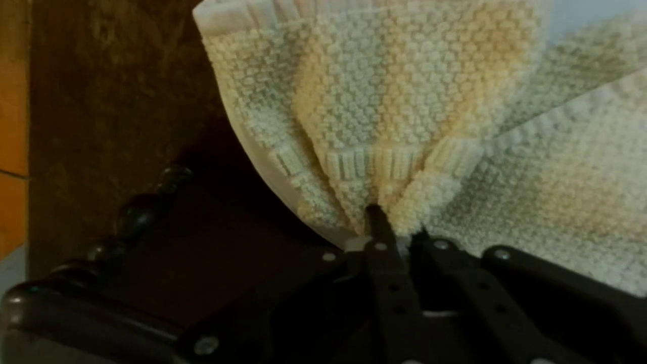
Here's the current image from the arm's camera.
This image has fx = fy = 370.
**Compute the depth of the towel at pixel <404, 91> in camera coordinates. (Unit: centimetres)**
15.4 cm

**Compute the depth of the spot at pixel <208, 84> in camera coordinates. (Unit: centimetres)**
19.4 cm

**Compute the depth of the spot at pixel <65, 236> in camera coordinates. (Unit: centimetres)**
27.1 cm

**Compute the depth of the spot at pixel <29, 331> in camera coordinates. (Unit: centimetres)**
12.5 cm

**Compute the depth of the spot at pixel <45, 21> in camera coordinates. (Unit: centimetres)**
18.6 cm

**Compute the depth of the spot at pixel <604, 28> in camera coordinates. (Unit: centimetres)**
14.4 cm

